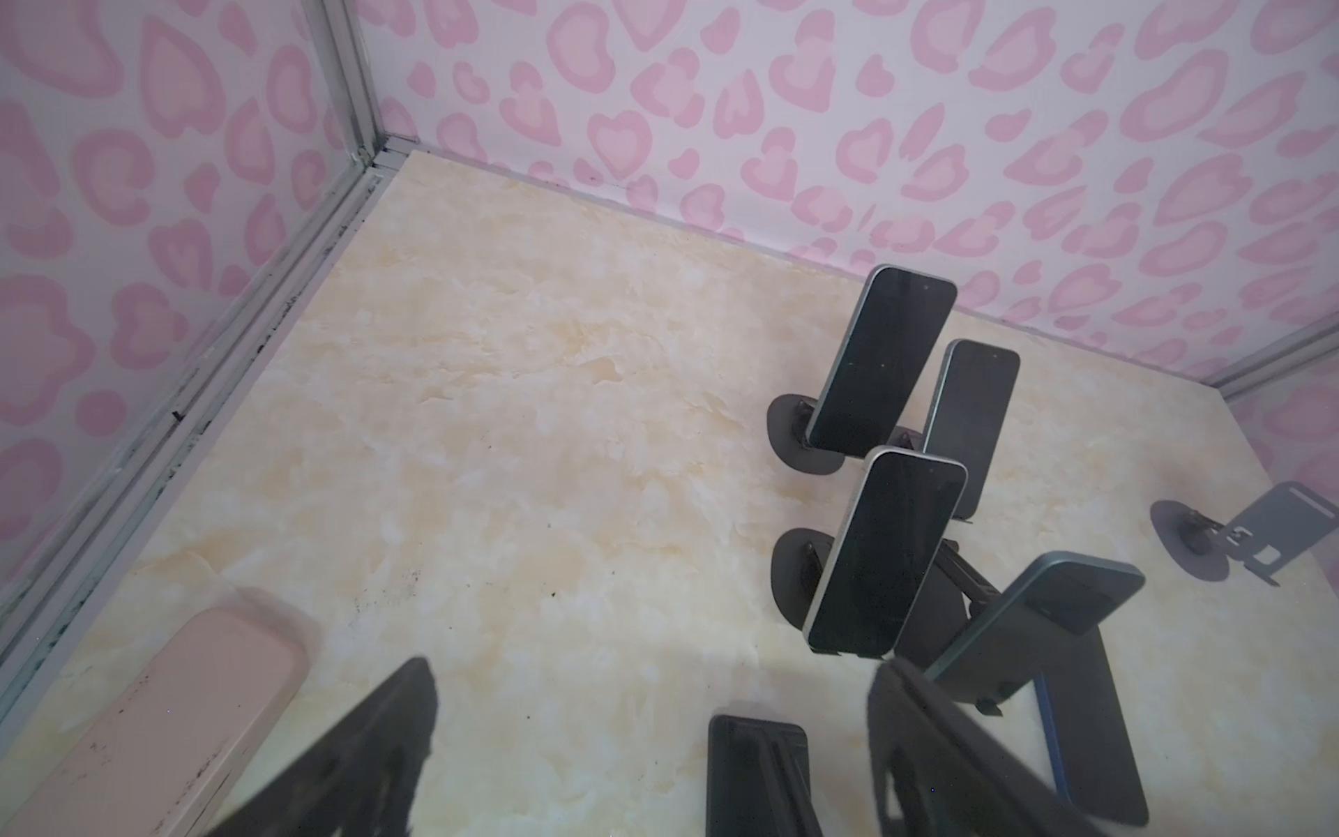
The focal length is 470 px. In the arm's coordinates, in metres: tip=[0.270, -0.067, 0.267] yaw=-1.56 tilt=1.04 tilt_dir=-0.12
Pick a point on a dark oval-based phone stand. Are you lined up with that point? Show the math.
Dark oval-based phone stand: pixel (792, 408)
Going straight down, the gripper lands at: (556, 722)
Offset right in the image ≈ 0.208 m
Offset up in the image ≈ 0.253 m
Image right, in the arm's axes = (cos(yaw), sin(yaw)) = (cos(-1.56), sin(-1.56)) = (0.011, -1.000)
Image up, in the arm's axes = (-sin(yaw), cos(yaw)) = (1.000, 0.011)
Move = offset right × image right + offset up × image up = 0.208 × (0.011, -1.000) + 0.253 × (1.000, 0.011) = (0.255, -0.205) m
New position = tip + move = (0.270, -0.067) + (0.255, -0.205) = (0.525, -0.272) m
Length of the move = √(0.255² + (-0.205)²) = 0.327 m
Lined up (within 0.02 m)? 0.327 ≥ 0.02, so no
